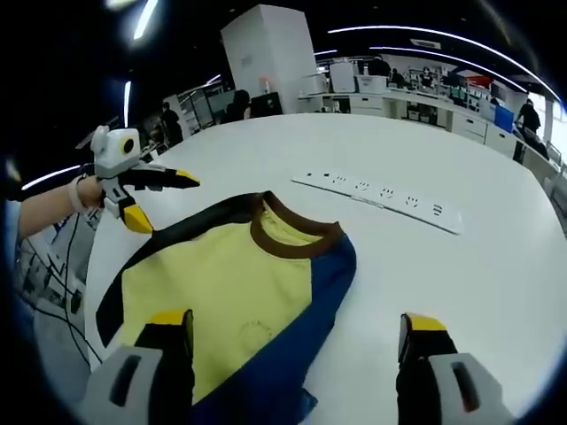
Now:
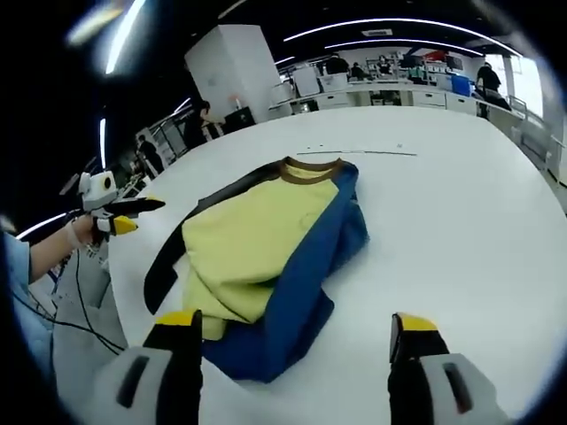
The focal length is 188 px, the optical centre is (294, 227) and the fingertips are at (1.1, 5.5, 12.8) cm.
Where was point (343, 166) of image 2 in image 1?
[336, 241]
